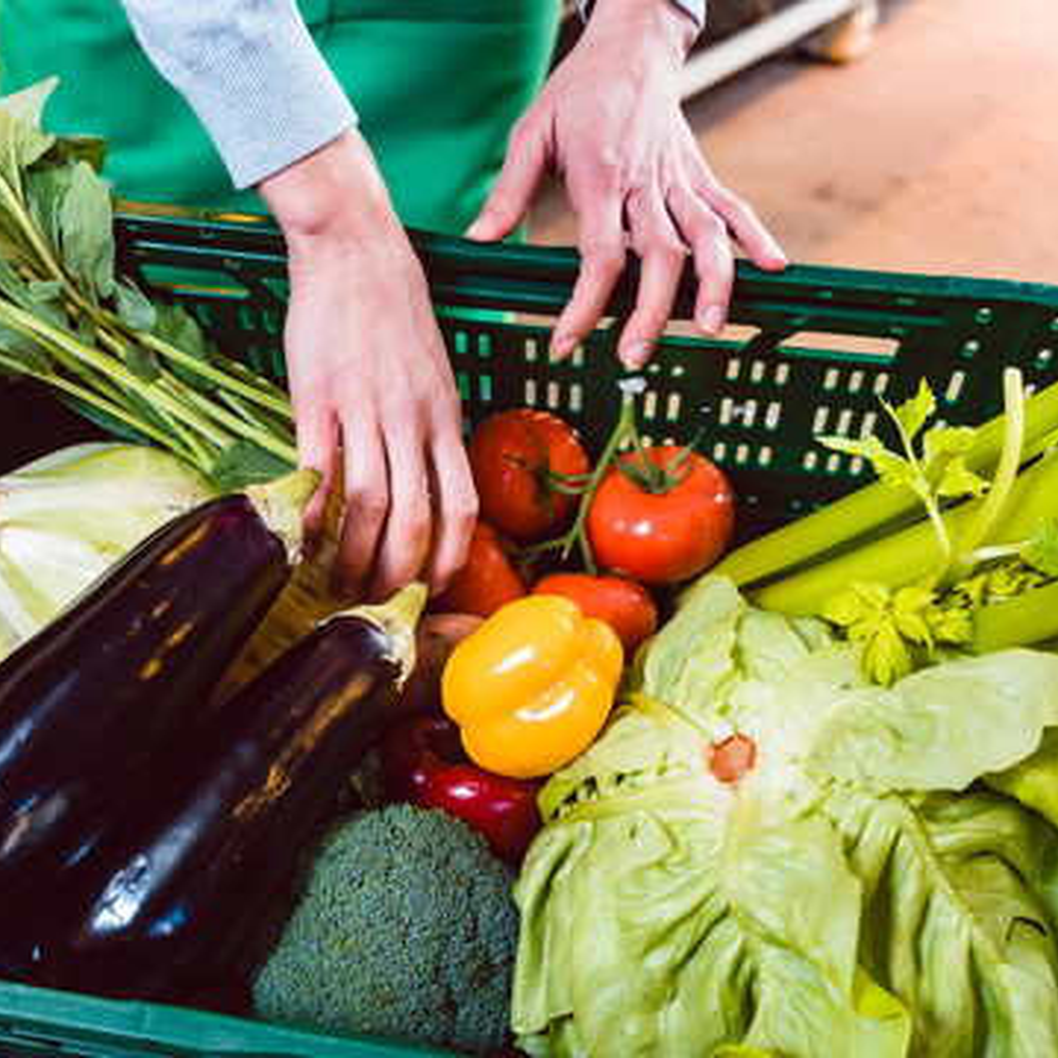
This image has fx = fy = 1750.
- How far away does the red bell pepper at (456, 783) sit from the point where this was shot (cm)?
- 78.8 cm
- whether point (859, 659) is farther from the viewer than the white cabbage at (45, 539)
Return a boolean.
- false
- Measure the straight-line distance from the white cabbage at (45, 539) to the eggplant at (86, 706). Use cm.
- 16.6 cm
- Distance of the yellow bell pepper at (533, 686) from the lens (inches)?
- 29.5 in
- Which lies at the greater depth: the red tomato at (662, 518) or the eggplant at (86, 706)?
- the red tomato
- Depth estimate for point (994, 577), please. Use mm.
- 716 mm
